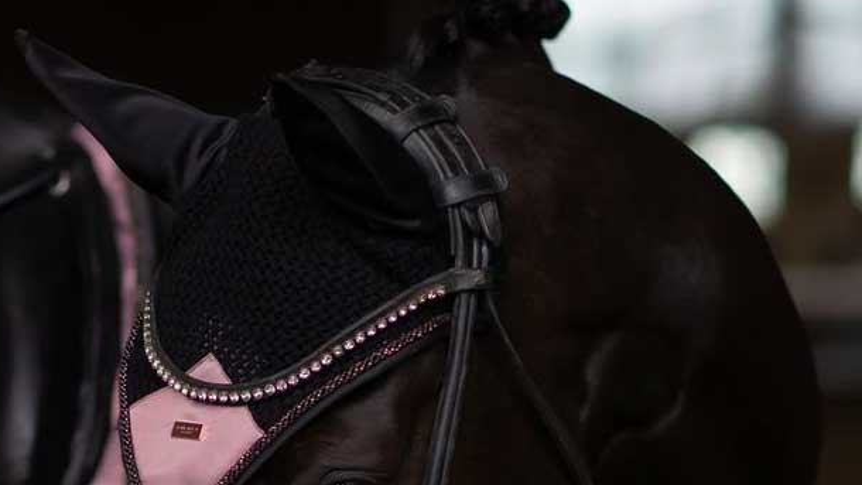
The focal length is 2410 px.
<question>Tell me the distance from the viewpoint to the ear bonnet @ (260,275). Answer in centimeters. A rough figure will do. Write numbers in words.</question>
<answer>one hundred fifty-five centimetres</answer>
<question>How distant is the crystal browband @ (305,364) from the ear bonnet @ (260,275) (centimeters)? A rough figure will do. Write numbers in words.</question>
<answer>seven centimetres</answer>
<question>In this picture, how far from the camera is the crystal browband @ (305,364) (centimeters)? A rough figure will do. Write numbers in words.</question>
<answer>one hundred fifty-two centimetres</answer>
